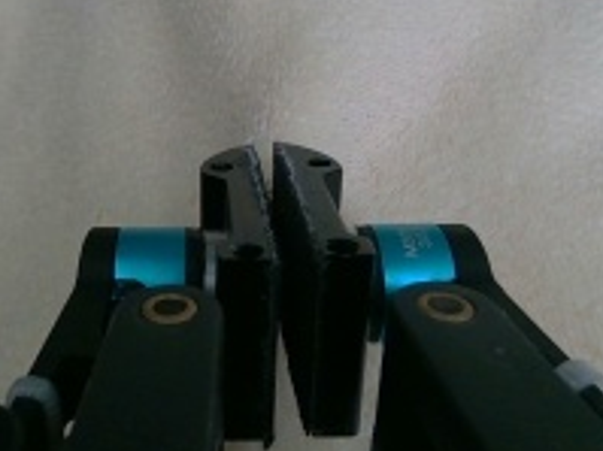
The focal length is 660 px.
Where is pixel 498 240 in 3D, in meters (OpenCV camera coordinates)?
(0.044, 0.003, 0.160)

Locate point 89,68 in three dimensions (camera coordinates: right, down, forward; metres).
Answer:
(-0.057, -0.043, 0.170)

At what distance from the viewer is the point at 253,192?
100mm

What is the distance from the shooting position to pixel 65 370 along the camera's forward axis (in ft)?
0.23

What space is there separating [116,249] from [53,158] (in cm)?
8.9

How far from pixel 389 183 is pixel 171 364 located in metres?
0.11

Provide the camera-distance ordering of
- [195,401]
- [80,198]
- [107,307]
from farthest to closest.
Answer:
[80,198], [107,307], [195,401]

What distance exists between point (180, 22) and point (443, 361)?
0.14 meters

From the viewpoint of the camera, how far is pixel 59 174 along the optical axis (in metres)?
0.16

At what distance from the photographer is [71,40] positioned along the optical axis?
17.3 cm

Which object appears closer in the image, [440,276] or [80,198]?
[440,276]

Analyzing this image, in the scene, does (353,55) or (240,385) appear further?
(353,55)

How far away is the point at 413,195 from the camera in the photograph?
16.6cm

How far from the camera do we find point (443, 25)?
0.576 feet

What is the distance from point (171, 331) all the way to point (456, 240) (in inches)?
1.56

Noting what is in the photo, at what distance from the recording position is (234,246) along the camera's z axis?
0.274ft

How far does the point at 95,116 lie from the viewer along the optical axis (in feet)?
0.54
